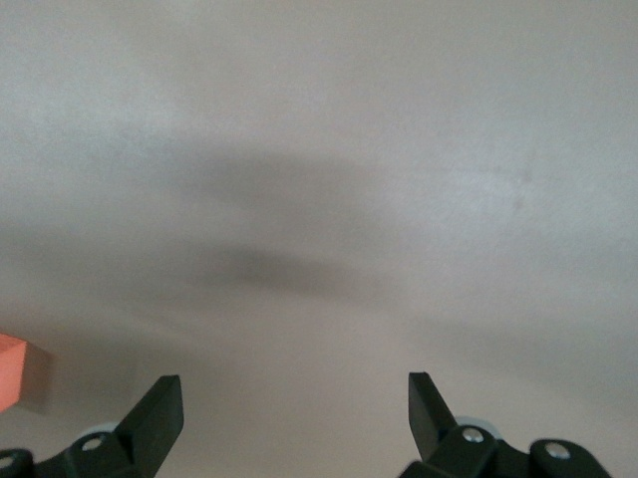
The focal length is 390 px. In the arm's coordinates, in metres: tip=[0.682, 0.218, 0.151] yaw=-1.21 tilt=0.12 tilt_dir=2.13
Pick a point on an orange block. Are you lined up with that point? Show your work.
Orange block: at (12, 348)
Where the gripper would land: (328, 287)
Offset right in the image ≈ -0.275 m
Offset up in the image ≈ -0.054 m
Image right, in the arm's axes = (cos(yaw), sin(yaw)) = (cos(-1.21), sin(-1.21)) = (0.353, -0.936)
Image up, in the arm's axes = (-sin(yaw), cos(yaw)) = (0.936, 0.353)
Move = offset right * image right + offset up * image up = -0.275 * (0.353, -0.936) + (-0.054) * (0.936, 0.353) = (-0.148, 0.238) m
New position = tip + move = (0.682, 0.218) + (-0.148, 0.238) = (0.534, 0.456) m
Length of the move = sqrt((-0.148)^2 + 0.238^2) = 0.280 m
Lined up (within 0.02 m)? 0.280 >= 0.02, so no
